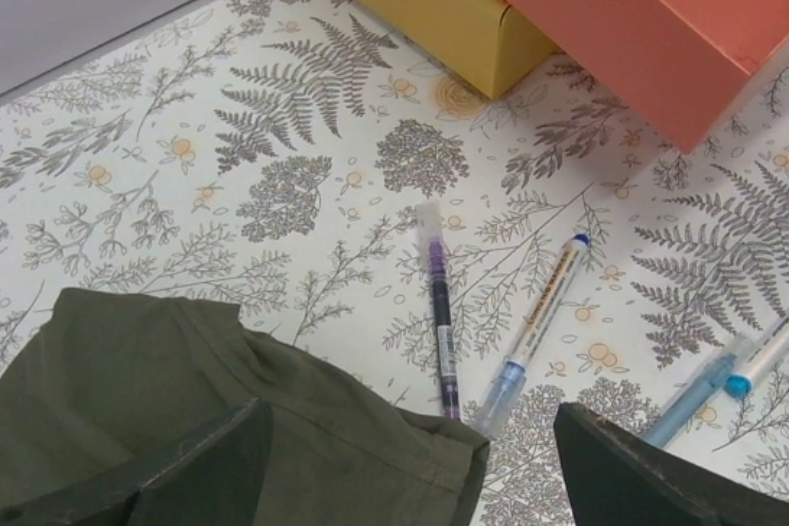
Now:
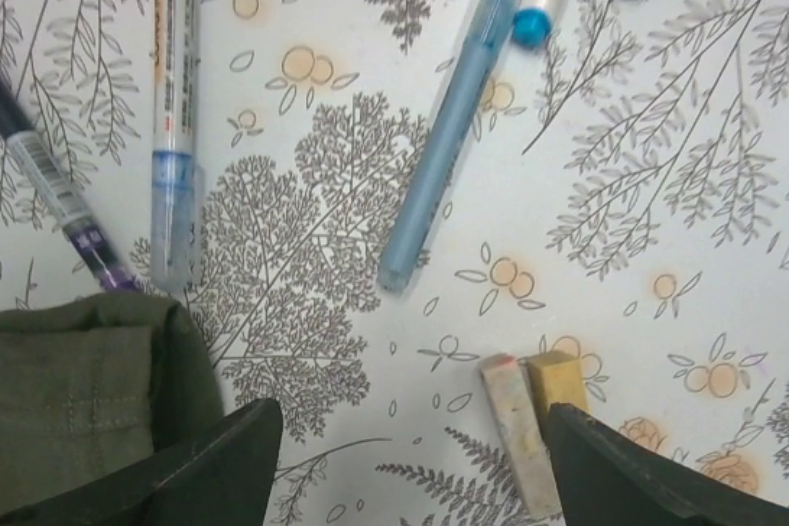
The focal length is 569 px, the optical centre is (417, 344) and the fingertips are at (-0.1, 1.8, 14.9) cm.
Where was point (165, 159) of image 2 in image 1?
[514, 367]
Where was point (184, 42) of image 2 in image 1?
[548, 319]
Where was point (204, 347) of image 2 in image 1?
[483, 474]
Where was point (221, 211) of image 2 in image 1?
[524, 406]
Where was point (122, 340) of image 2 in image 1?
[456, 445]
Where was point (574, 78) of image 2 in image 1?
[756, 423]
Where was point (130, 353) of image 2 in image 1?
[461, 454]
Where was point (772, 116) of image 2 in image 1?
out of view
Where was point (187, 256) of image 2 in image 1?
[498, 420]
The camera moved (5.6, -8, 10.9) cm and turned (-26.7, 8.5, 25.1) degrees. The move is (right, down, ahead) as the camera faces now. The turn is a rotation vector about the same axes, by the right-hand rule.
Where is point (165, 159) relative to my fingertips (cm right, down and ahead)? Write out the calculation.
Match in image 1: (514, 367)
Lens distortion: small
With the camera's turn undone = (514, 367) rotated by (26.7, -8.5, -25.1) degrees = (374, 66)
Shift in x = 374 − 165 = 209 px
Pixels from centre = 374 − 417 = -43 px
Depth = (focal length × move right − pixels from centre × move ahead) ÷ shift = (569 × 5.6 − (-43) × 10.9) ÷ 209 = (3186.4 − (-468.7)) ÷ 209 = 3655.1 ÷ 209 = 17.5 cm
Right of the camera = (x − centre x) × depth ÷ focal length = (165 − 417) × 17.5 ÷ 569 = -7.8 cm
Down from the camera = (y − centre y) × depth ÷ focal length = (159 − 344) × 17.5 ÷ 569 = -5.7 cm
Offset = (right, down, depth) − fingertips = (-7.8, -5.7, 17.5) − (-0.1, 1.8, 14.9) = (-7.7, -7.5, 2.6) cm
Would closing now pinch that exact spot? no
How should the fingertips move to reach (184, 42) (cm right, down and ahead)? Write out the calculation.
Match in image 1: (548, 319)
Lens distortion: small
With the camera's turn undone = (548, 319) rotated by (26.7, -8.5, -25.1) degrees = (387, -7)
Shift in x = 387 − 184 = 203 px
Pixels from centre = 387 − 417 = -30 px
Depth = (focal length × move right − pixels from centre × move ahead) ÷ shift = (569 × 5.6 − (-30) × 10.9) ÷ 203 = (3186.4 − (-327)) ÷ 203 = 3513.4 ÷ 203 = 17.3 cm
Right of the camera ≈ -7.2 cm
Down from the camera ≈ -9.3 cm
Offset = (right, down, depth) − fingertips = (-7.2, -9.3, 17.3) − (-0.1, 1.8, 14.9) = (-7.1, -11.1, 2.4) cm
Would closing now pinch that exact spot? no
